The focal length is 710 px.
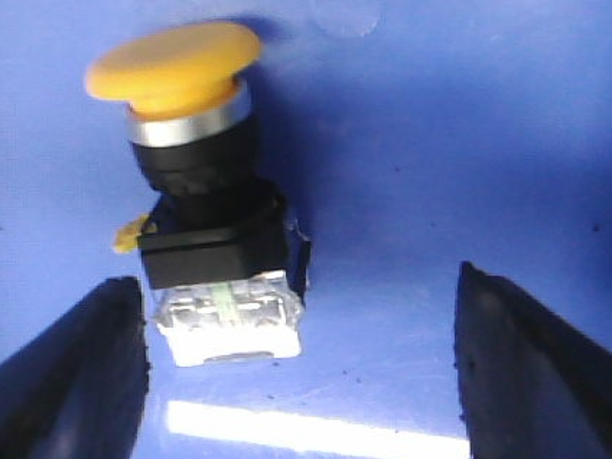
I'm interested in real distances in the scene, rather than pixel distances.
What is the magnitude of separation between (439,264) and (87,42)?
0.350ft

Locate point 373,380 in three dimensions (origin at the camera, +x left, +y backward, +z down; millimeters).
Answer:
(-19, -207, 43)

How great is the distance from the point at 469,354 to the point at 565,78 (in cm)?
7.8

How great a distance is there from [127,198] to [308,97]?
0.187 feet

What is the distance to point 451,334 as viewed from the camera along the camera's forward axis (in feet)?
0.645

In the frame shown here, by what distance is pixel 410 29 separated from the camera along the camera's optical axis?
6.45 inches

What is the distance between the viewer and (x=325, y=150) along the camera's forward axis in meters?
0.179

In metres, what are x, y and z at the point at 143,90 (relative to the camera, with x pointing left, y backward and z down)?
(0.033, -0.140, -0.028)

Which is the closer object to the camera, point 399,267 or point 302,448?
point 399,267

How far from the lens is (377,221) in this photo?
18.6cm

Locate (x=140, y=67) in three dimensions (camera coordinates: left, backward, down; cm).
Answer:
(3.4, -14.2, -3.3)

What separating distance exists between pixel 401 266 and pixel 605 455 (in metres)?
0.114

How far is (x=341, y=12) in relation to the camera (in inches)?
6.44

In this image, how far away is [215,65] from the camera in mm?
142

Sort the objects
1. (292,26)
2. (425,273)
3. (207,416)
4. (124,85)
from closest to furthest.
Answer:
(124,85), (292,26), (425,273), (207,416)

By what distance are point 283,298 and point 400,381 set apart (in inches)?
2.33

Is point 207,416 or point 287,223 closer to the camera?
point 287,223

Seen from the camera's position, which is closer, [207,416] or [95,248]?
[95,248]

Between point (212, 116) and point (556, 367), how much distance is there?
0.275ft

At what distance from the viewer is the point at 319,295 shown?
0.198m

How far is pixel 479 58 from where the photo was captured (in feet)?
0.541

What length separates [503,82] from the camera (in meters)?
0.167

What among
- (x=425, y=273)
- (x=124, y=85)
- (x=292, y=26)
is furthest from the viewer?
(x=425, y=273)
